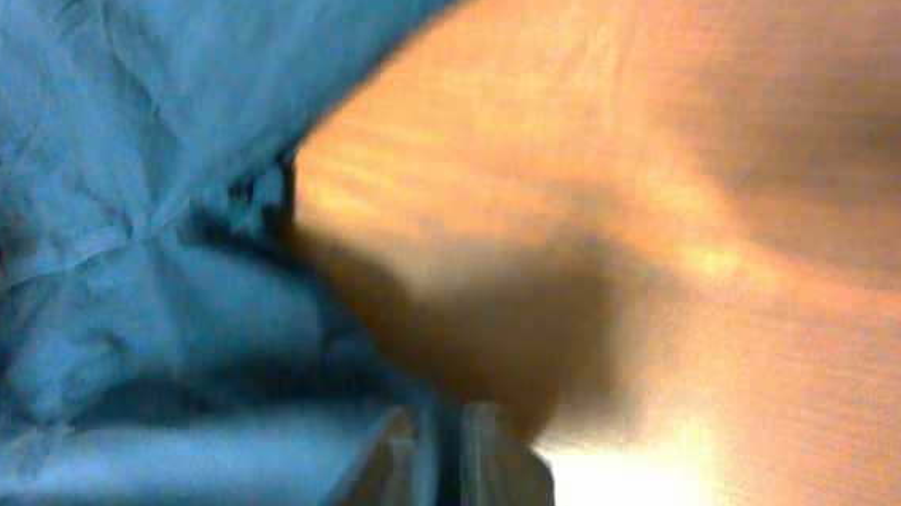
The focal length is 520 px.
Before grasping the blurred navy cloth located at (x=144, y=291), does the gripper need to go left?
Yep
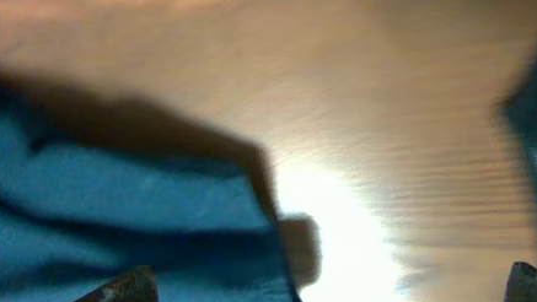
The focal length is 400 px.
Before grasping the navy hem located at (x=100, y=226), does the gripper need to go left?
Yep
